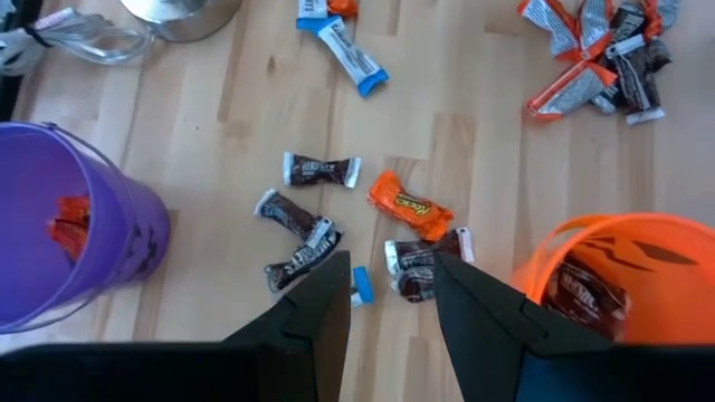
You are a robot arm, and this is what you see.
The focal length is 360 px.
quick check: the purple cup at (67, 225) left or right of the tool tip
Answer in a sentence.
Measured against the claw, the purple cup at (67, 225) lies left.
Is the fingertip distance to the orange-red cup at (609, 268) shorter than 400 millimeters? Answer yes or no.
Yes
how far till the fingertips are even with the purple cup at (67, 225)
Measure in mm. Answer in a sentence.
Projected onto the approach axis, the distance from the fingertips to the purple cup at (67, 225) comes to 213 millimeters.
